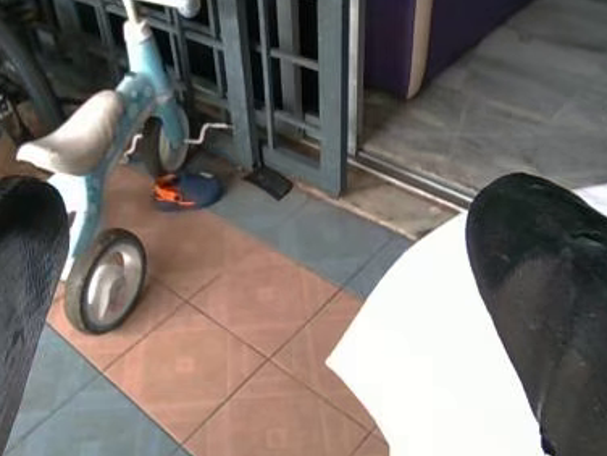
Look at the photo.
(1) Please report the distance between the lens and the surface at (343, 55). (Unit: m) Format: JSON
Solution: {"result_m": 1.05}
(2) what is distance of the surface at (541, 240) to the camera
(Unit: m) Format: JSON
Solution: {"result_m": 0.09}
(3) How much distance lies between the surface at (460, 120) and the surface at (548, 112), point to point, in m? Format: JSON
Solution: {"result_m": 0.17}
